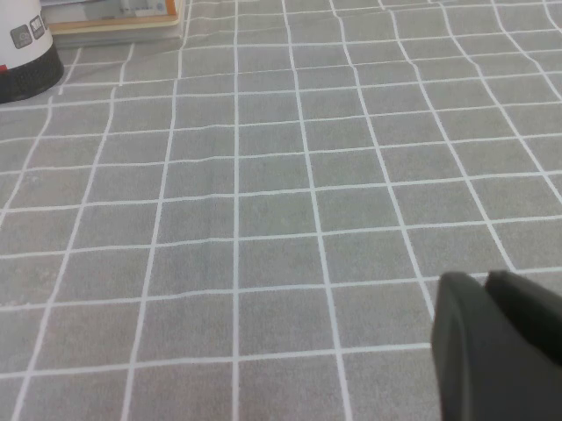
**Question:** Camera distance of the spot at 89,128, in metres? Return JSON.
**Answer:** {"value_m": 0.419}

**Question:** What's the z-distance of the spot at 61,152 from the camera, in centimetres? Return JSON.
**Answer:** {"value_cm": 39.7}

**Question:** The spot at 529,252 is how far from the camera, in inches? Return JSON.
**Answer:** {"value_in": 12.0}

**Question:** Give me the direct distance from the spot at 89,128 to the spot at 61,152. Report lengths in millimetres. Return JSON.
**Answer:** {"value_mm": 33}

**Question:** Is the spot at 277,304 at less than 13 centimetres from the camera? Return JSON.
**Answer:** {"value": false}

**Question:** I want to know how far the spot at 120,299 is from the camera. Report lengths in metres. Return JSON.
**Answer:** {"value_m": 0.294}

